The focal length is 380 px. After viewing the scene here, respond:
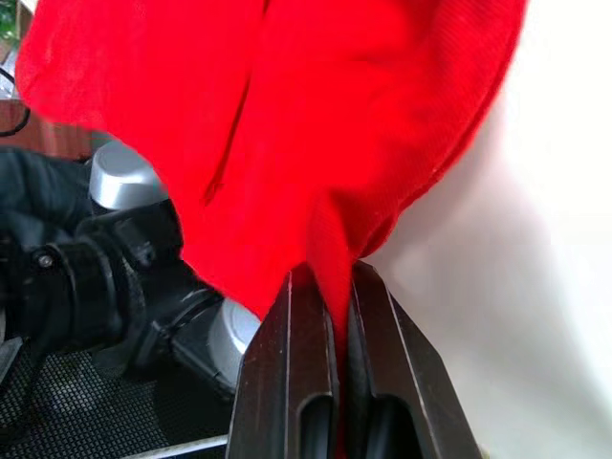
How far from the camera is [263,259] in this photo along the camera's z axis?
106mm

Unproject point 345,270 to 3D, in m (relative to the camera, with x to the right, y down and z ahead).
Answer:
(0.008, 0.008, 0.073)

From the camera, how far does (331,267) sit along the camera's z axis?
74 millimetres

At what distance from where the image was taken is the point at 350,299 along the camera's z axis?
0.230 ft

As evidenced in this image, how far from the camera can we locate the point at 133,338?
0.185 meters

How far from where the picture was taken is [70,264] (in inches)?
6.62

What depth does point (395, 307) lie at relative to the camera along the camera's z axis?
2.73 inches

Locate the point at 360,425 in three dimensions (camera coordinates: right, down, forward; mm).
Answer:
(9, 32, 60)

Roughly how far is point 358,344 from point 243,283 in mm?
54

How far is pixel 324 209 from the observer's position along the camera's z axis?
76 millimetres

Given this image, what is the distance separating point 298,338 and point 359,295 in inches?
0.57

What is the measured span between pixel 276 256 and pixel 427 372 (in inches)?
2.07

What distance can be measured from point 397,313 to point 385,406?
0.056 feet

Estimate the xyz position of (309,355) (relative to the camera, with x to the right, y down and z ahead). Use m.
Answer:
(0.001, 0.021, 0.060)

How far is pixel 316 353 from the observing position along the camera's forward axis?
0.199ft

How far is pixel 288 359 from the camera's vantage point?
0.060 metres
